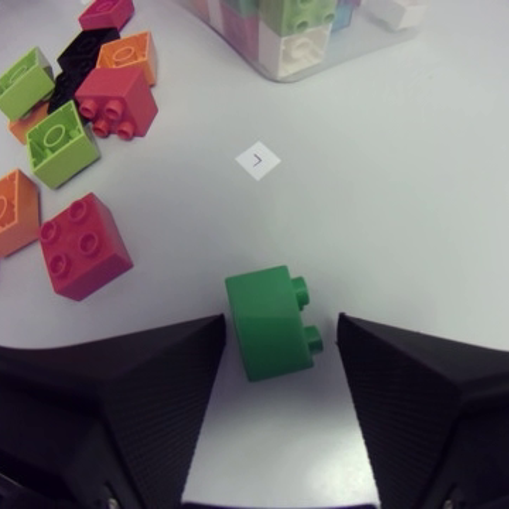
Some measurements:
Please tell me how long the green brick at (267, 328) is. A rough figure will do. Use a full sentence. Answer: Based on the photo, the length of the green brick at (267, 328) is estimated at 0.03m.
